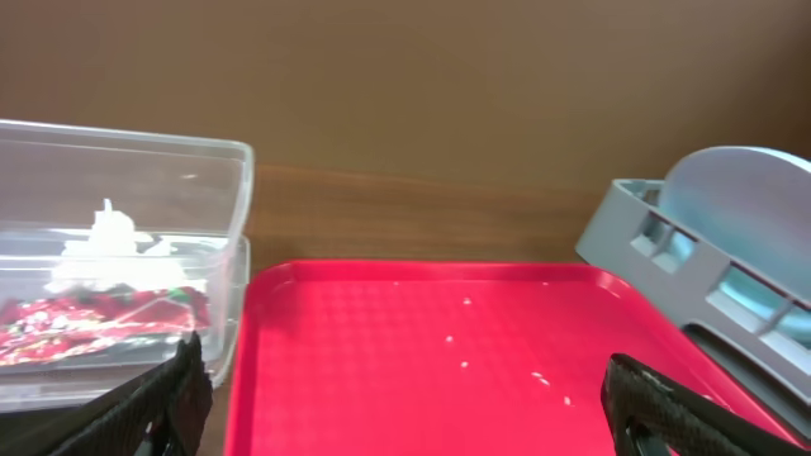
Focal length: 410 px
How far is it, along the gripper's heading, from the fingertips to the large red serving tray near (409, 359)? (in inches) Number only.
6.9
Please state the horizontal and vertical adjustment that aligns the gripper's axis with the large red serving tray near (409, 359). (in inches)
right: 0.1, then down: 6.4
